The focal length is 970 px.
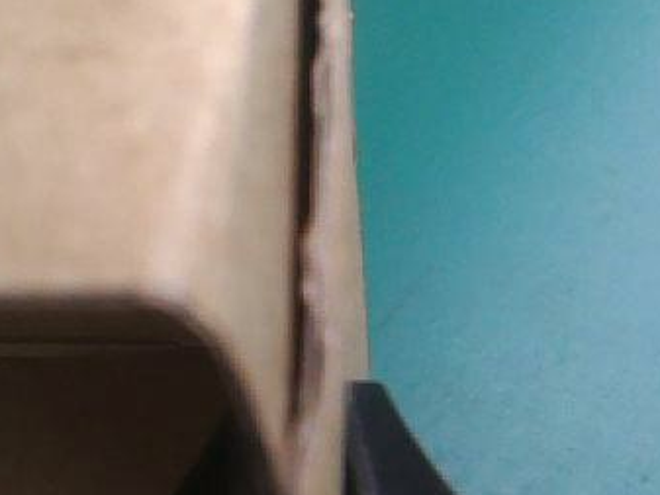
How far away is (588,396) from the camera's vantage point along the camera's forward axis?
27.3cm

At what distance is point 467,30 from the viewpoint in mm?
336

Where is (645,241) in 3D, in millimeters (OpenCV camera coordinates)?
(94, -2, 295)

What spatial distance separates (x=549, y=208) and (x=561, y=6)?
8.2 centimetres

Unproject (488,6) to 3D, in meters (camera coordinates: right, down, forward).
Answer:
(0.056, -0.085, 0.340)

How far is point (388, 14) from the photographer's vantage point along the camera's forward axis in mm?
339

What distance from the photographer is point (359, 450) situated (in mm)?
100

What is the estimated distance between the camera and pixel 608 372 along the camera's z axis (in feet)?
0.904

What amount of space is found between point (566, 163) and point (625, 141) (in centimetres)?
2.1

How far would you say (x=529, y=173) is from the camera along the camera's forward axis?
0.308 m

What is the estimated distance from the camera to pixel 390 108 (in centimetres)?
32.1

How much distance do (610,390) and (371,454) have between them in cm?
19.0

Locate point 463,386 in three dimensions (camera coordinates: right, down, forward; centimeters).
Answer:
(3.7, 3.9, 27.5)

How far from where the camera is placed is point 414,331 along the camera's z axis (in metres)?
0.284

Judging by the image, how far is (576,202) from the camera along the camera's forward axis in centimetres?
30.3
